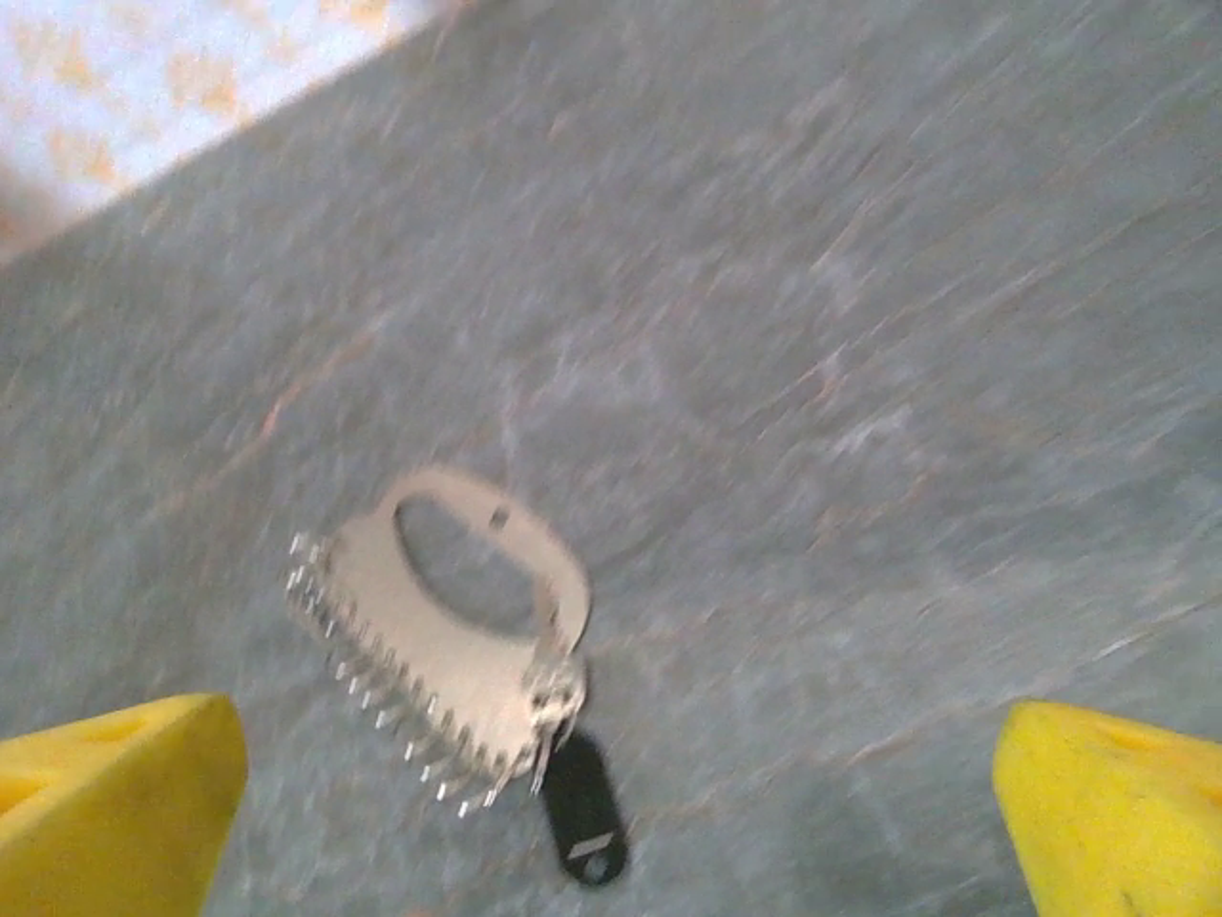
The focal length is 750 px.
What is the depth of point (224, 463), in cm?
40.4
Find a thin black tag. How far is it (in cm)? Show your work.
Position in the image: (579, 797)
Opposite edges: (549, 821), (614, 800)
Size in pixels = √((614 − 549)² + (821 − 800)²) = 68 px
Physical size ≈ 2.3 cm
Distance = focal length × physical size ÷ size in pixels = 750 × 2.3 ÷ 68 = 25.4 cm
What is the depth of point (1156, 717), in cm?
18.6
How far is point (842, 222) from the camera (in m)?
0.286
